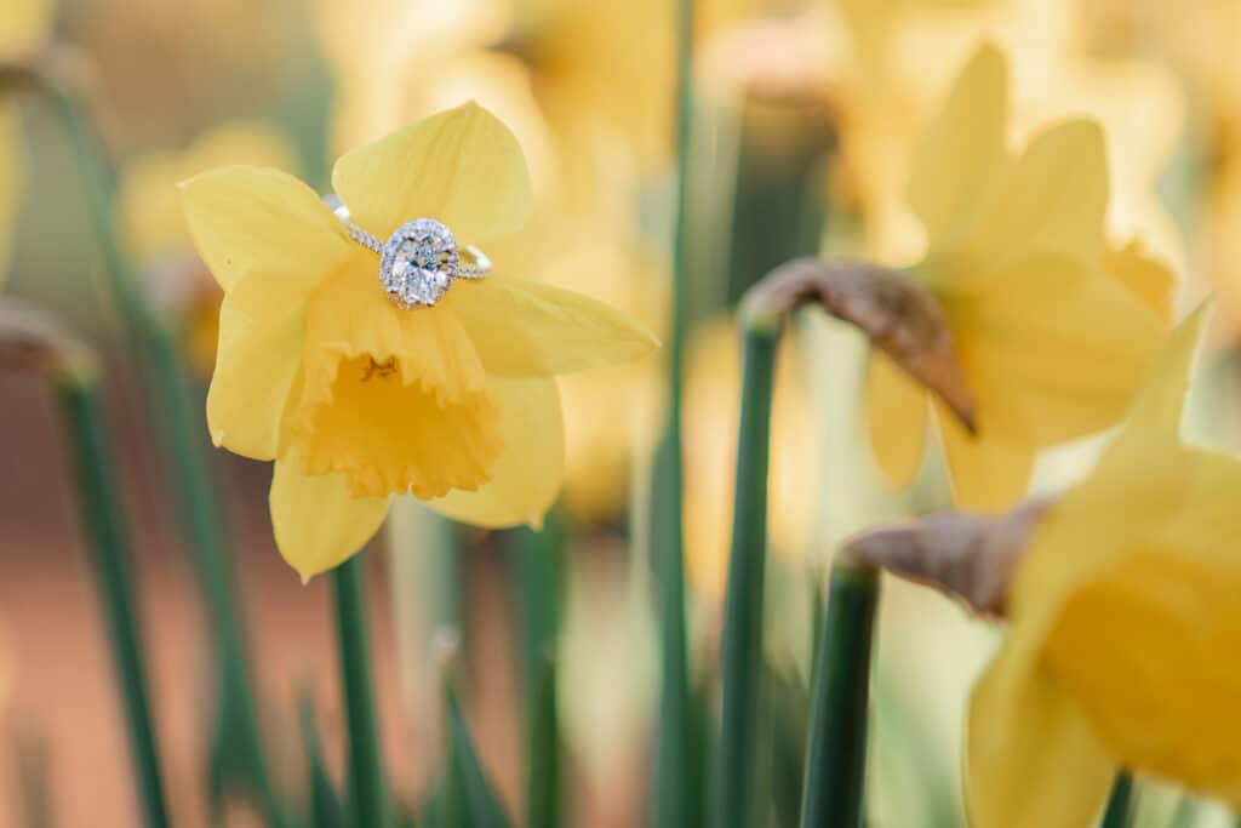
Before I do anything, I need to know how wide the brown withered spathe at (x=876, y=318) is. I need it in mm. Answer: The breadth of the brown withered spathe at (x=876, y=318) is about 9 mm.
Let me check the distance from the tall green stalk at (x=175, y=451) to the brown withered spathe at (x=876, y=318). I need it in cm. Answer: From the tall green stalk at (x=175, y=451) to the brown withered spathe at (x=876, y=318) it is 17.2 cm.
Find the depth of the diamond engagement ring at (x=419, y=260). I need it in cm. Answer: The distance from the camera to the diamond engagement ring at (x=419, y=260) is 23.2 cm.
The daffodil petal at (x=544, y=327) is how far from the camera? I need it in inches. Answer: The estimated depth of the daffodil petal at (x=544, y=327) from the camera is 9.4 in.
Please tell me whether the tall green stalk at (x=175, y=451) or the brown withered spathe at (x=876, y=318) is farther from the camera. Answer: Depth comparison of the tall green stalk at (x=175, y=451) and the brown withered spathe at (x=876, y=318): the farther is the tall green stalk.
